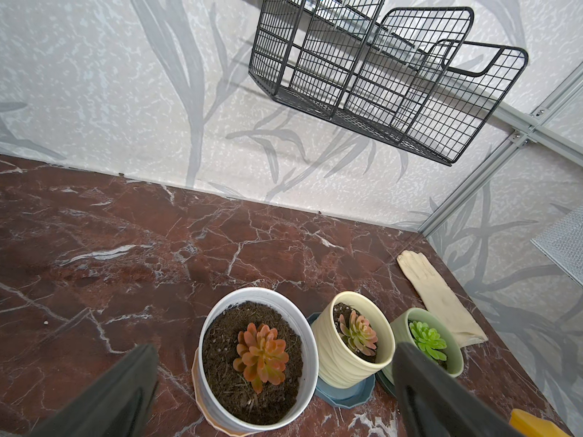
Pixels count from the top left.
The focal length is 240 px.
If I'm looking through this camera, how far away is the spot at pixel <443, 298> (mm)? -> 661 mm
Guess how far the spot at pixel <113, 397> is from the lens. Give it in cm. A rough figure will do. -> 7 cm
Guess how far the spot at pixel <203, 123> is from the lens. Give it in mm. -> 492 mm
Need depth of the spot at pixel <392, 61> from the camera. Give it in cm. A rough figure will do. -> 49 cm
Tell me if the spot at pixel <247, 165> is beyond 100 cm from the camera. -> No
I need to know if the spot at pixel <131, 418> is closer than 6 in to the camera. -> Yes
